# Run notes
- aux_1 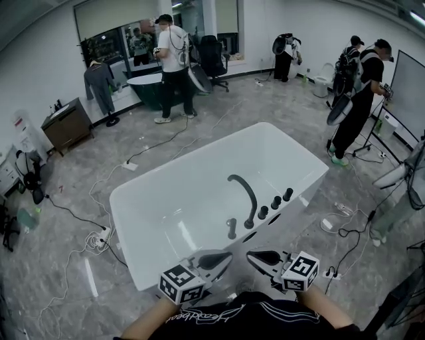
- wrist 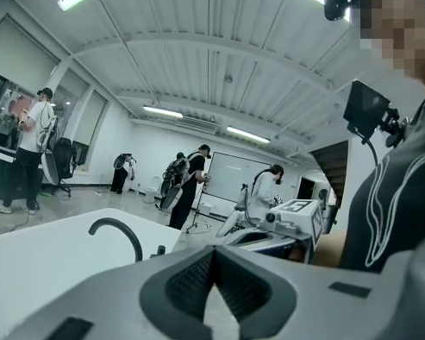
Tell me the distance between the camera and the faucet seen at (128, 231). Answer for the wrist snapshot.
Maybe 1.0 ft.
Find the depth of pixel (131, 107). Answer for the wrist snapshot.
11.4 ft from the camera.
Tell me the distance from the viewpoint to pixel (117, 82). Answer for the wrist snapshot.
Close to 8.1 ft.
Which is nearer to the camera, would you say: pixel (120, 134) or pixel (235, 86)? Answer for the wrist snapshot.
Pixel (235, 86) is nearer.
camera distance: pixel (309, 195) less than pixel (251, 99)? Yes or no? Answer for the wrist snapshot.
No.
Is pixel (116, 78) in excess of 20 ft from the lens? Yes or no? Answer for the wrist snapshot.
No.
